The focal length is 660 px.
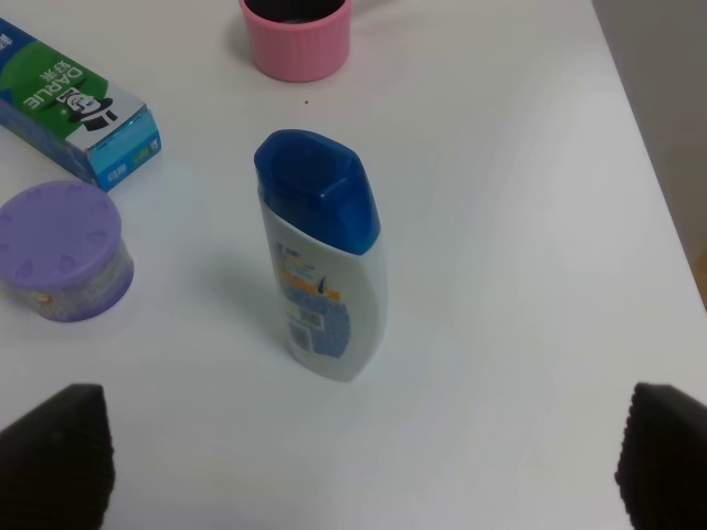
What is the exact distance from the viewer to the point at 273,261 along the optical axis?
321 millimetres

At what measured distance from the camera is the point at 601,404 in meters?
0.39

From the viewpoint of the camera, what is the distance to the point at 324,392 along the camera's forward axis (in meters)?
0.39

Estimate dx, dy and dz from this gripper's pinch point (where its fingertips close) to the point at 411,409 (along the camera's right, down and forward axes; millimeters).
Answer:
(30, 51, 267)

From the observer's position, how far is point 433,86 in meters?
0.55

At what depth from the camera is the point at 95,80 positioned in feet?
1.57

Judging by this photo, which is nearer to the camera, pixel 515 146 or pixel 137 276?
pixel 137 276

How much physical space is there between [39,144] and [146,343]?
0.19 m

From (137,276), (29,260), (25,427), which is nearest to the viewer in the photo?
(25,427)

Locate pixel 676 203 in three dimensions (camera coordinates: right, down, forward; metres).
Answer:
(0.528, -0.106, 1.091)

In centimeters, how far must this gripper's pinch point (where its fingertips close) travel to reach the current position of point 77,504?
5.0

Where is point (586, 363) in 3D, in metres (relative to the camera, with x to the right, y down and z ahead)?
(0.141, 0.057, 0.402)

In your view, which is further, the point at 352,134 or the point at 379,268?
the point at 352,134

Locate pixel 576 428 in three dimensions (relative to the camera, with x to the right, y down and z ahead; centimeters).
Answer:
(12.7, 9.0, 37.9)

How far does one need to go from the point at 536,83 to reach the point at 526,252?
17.4cm

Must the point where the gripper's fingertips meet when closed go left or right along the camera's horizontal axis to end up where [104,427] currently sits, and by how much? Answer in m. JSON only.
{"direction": "left", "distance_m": 0.047}

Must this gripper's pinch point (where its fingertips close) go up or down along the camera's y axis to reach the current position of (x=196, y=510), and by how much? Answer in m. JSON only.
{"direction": "down", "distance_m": 0.098}

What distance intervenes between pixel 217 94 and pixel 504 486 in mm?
367

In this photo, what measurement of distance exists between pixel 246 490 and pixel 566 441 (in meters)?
0.18

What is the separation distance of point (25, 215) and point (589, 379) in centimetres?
34.6

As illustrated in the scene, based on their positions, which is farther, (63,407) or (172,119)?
(172,119)

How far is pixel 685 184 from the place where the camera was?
3.474 ft

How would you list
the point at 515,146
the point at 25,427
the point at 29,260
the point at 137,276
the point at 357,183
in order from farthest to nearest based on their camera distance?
the point at 515,146, the point at 137,276, the point at 29,260, the point at 357,183, the point at 25,427

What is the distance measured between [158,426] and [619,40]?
70.2 centimetres

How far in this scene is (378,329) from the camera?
350mm

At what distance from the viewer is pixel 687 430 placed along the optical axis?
103mm

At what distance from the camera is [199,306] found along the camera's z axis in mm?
429
